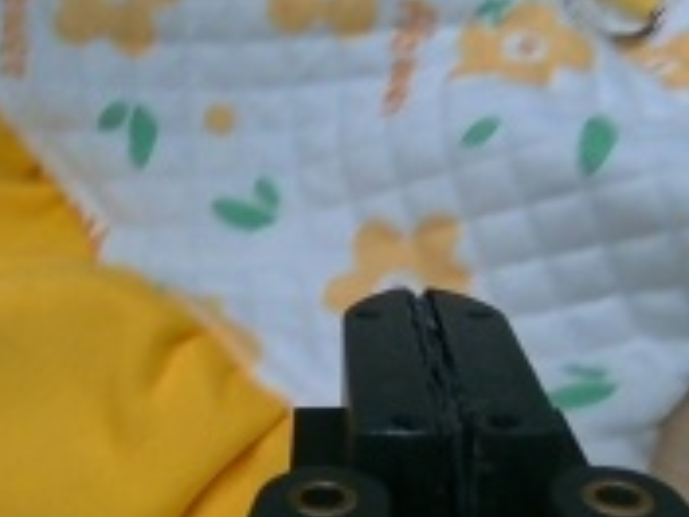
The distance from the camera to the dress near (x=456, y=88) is 19 centimetres.
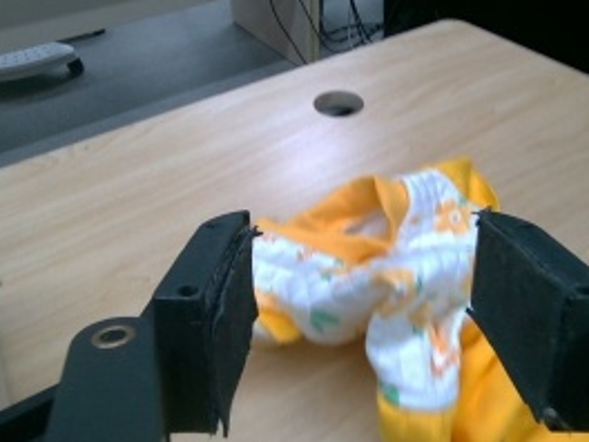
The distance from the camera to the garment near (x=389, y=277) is 20 centimetres.
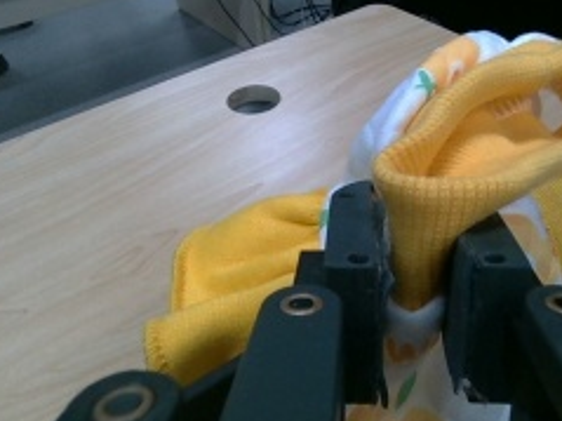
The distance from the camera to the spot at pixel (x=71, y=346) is 31 centimetres.
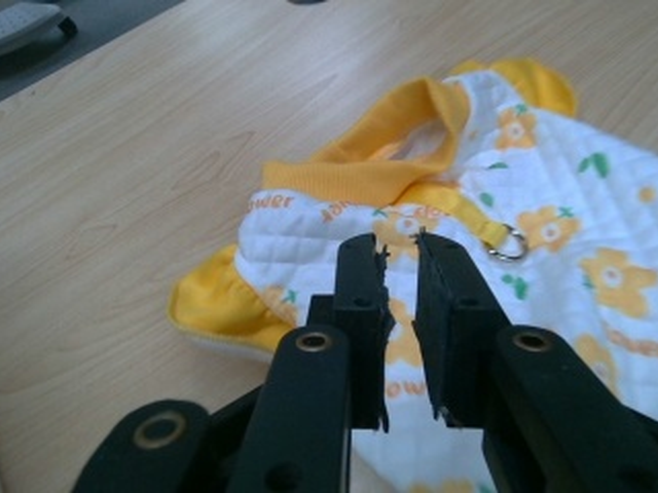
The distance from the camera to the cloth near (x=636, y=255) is 17 centimetres.
